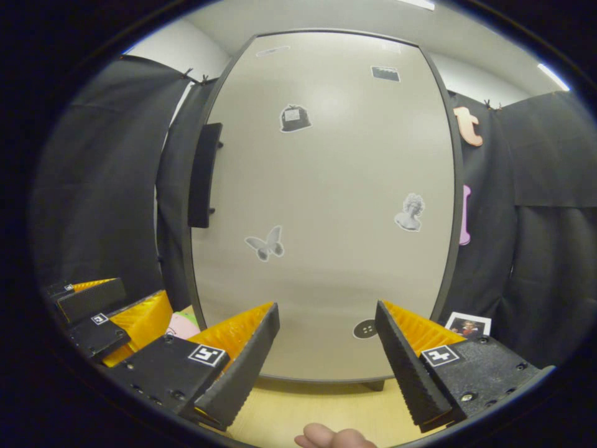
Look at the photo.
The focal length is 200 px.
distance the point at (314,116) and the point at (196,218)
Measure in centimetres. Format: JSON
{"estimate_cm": 20.6}
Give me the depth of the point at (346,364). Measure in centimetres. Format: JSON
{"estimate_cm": 24.3}
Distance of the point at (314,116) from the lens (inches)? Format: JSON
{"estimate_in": 8.7}
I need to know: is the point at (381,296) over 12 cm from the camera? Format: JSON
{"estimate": true}
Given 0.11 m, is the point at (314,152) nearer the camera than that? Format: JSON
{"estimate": false}
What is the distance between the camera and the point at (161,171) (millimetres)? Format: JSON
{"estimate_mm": 749}
